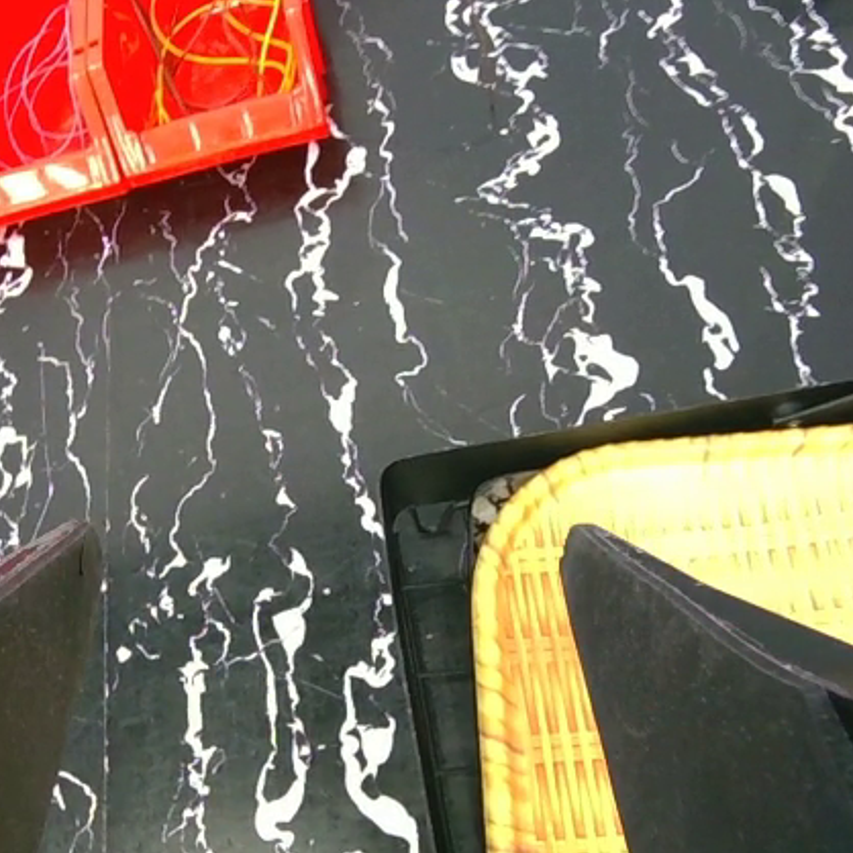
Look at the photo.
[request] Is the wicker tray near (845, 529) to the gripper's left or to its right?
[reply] right
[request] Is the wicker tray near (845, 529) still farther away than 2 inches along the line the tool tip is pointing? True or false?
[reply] true
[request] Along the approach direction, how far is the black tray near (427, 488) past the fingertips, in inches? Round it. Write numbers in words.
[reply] five inches
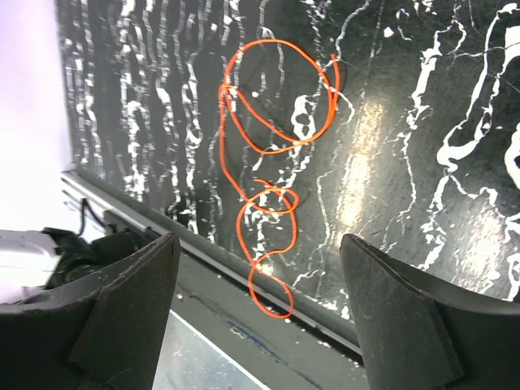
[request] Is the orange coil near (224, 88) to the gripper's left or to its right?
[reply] left
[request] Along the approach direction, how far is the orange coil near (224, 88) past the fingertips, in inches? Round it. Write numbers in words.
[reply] nine inches
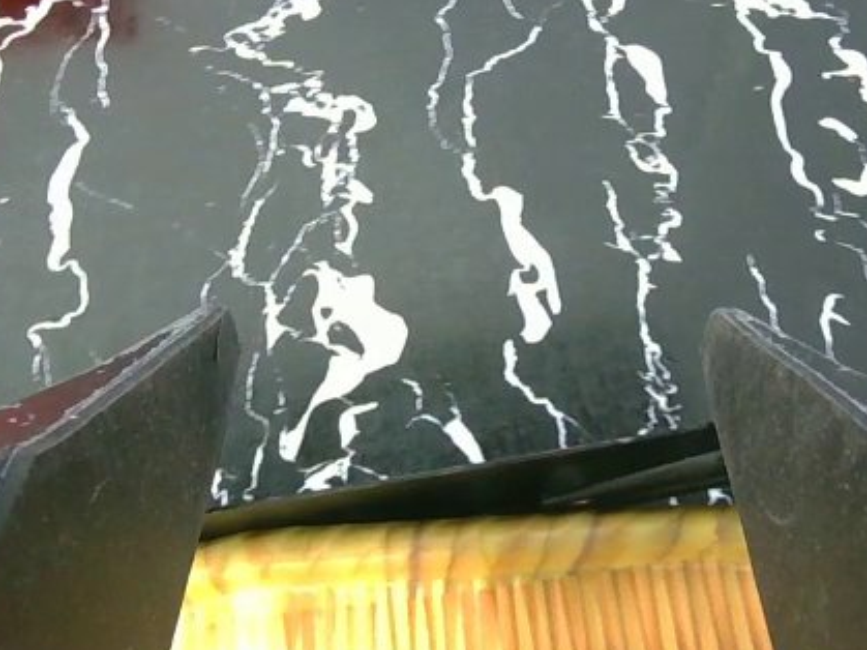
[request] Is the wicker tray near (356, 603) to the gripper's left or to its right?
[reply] left
